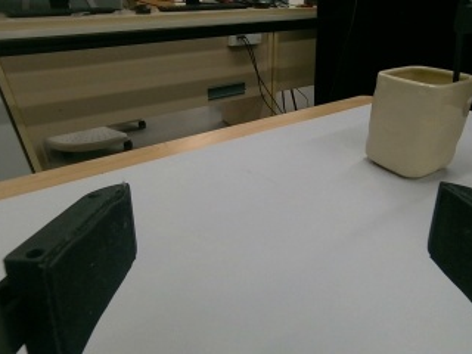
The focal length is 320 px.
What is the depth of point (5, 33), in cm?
101.5
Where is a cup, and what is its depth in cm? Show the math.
Pixel: (421, 102)
Opposite edges: (370, 112), (463, 130)
Span in the image = sqrt((463 - 370)**2 + (130 - 112)**2) = 95 px
Physical span ~ 9.9 cm
Distance from the camera = focal length * physical span / span in the image = 320 * 9.9 / 95 = 33.3 cm
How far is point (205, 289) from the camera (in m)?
0.232
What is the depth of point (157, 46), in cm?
129.6
